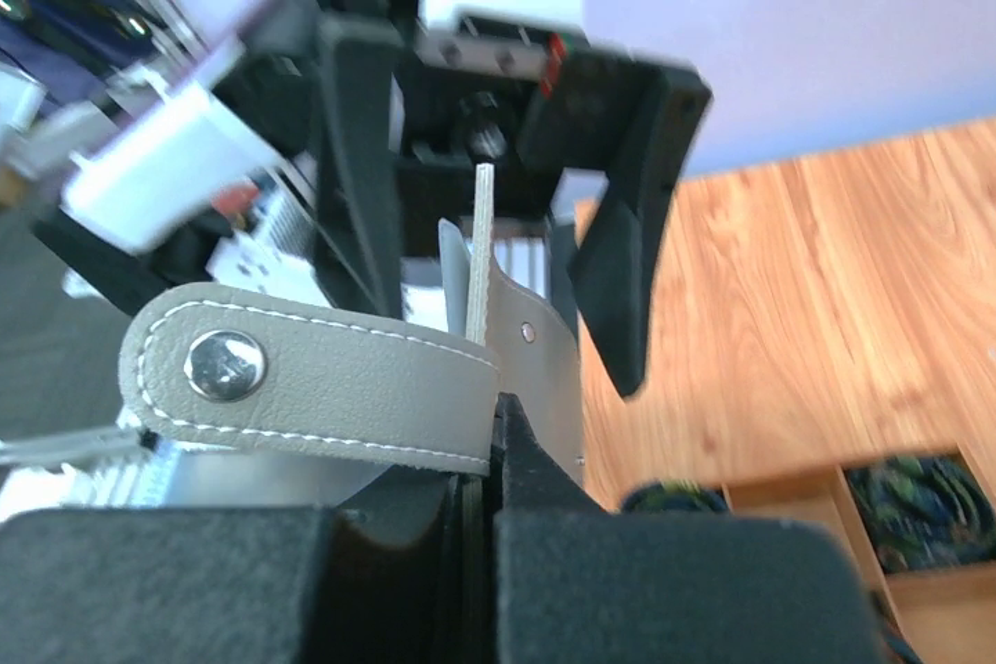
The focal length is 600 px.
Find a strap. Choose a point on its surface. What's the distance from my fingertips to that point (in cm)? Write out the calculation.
Where the fingertips would meet: pixel (489, 406), depth ≈ 14.9 cm
Strap: pixel (378, 388), depth ≈ 8.7 cm
Ahead = object depth - fingertip depth = 8.7 - 14.9 = -6.2 cm
Right of the fingertips ≈ -1.4 cm
Down from the fingertips ≈ -1.1 cm
Straight-line distance = sqrt(ahead^2 + right^2 + down^2) = sqrt((-6.2)^2 + (-1.4)^2 + (-1.1)^2) = 6.5 cm
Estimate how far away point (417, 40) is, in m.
0.197
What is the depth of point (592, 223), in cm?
25.8
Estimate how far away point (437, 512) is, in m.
0.076
